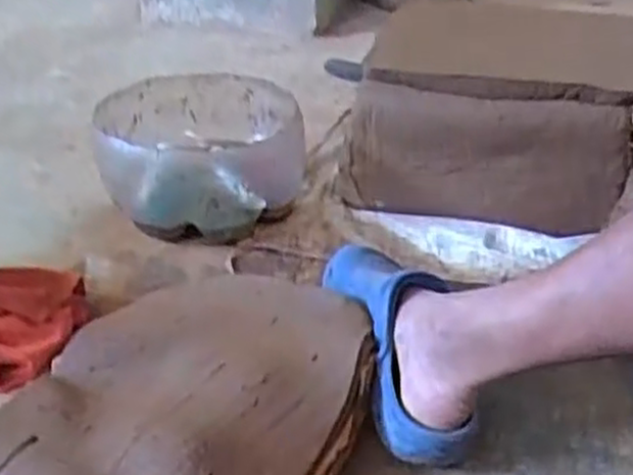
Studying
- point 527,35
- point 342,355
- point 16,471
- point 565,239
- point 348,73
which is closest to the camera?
point 16,471

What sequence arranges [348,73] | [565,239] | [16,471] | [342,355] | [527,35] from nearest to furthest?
[16,471]
[342,355]
[565,239]
[527,35]
[348,73]

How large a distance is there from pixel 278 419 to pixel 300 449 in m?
0.037

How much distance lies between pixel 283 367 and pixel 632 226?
304mm

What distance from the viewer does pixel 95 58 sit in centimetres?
150.7

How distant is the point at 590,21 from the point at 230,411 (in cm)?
73.5

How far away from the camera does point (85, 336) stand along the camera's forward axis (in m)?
0.726

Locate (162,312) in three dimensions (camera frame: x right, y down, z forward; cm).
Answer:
(-14.2, 7.1, 75.0)

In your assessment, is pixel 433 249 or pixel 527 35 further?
pixel 527 35

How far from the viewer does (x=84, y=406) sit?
65.3 centimetres

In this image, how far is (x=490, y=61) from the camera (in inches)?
46.31

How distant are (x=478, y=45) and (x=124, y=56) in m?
0.687

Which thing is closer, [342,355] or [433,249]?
[342,355]

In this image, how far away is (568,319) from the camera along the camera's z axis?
55.3cm

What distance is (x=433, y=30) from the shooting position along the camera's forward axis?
1.147 m

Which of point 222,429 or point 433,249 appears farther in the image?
point 433,249

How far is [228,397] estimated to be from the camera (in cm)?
65.8

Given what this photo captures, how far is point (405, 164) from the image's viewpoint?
37.89 inches

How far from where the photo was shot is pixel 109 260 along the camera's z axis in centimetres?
95.2

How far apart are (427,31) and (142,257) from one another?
0.524 meters

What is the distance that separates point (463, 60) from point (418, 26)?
0.318 ft

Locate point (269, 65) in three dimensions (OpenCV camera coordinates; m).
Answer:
(-0.082, -0.305, 1.483)

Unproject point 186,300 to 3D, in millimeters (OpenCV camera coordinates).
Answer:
(-121, 61, 759)
